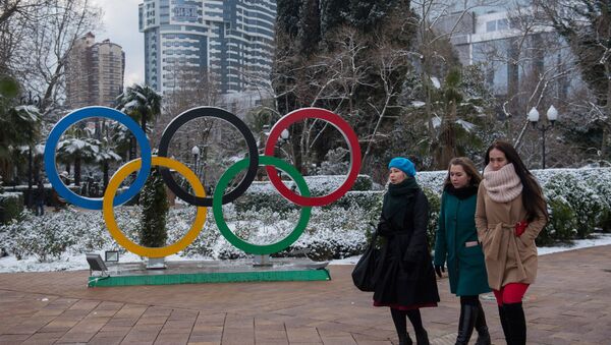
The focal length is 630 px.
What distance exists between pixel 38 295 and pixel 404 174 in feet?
17.9

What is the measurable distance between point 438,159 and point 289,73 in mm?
10271

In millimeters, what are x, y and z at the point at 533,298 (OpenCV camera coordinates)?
(2678, 1486, 7430)

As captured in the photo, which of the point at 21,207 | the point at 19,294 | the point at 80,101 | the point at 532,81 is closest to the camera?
the point at 19,294

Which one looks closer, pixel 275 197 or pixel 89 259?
pixel 89 259

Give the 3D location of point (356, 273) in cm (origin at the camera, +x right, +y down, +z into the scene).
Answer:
(41, 81, 507)

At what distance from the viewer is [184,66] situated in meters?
39.0

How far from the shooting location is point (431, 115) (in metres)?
21.7

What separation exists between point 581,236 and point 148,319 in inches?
418

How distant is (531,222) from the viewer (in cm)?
433

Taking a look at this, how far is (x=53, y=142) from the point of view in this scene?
905 cm

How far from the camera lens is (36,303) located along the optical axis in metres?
7.55

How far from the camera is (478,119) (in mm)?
23172

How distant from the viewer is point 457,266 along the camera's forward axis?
16.0 ft

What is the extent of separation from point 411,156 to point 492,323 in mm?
23061

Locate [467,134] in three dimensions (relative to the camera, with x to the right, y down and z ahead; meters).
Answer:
(5.48, -1.27, 21.31)

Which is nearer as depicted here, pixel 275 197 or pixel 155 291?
pixel 155 291

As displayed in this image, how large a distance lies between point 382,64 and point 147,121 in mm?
14393

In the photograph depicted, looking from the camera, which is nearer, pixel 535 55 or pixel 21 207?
pixel 21 207

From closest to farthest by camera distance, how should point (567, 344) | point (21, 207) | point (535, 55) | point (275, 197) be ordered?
point (567, 344) → point (21, 207) → point (275, 197) → point (535, 55)

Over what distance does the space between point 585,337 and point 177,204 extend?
23.8m

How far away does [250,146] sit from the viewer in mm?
9758

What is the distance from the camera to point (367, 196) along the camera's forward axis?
19.9 meters
